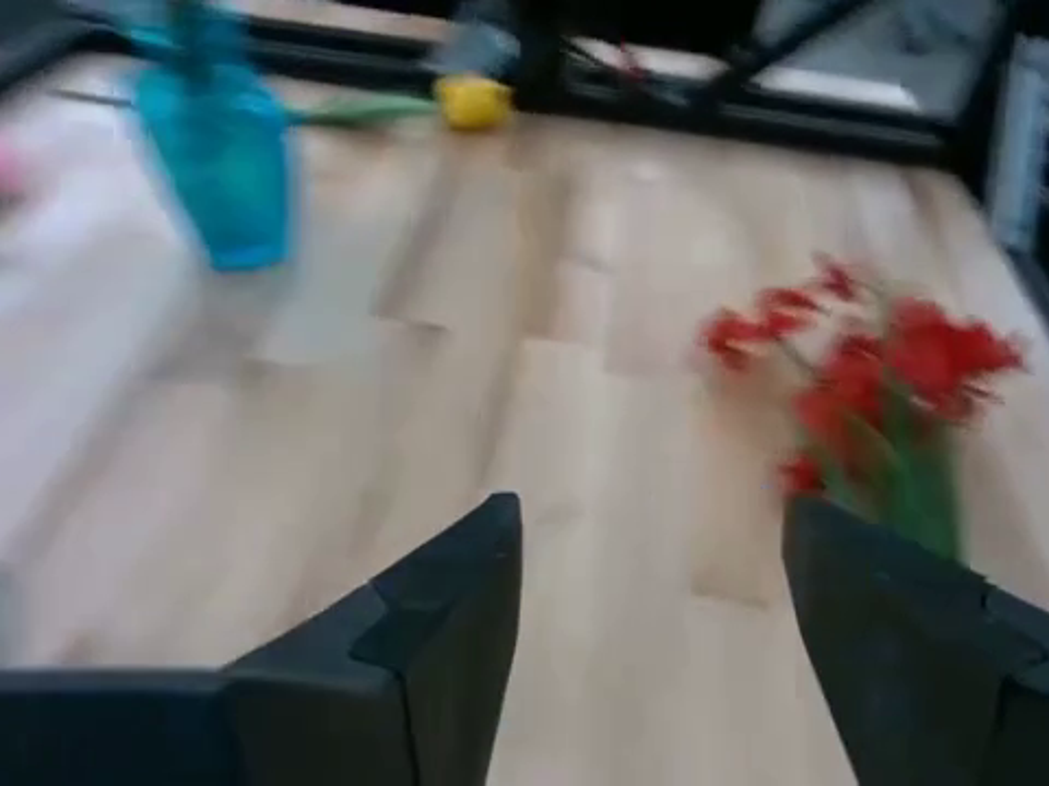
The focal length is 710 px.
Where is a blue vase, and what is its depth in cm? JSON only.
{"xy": [217, 149], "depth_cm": 34.8}
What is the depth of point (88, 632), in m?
0.249
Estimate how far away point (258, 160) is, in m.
0.361
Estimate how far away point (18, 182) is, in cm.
43.3
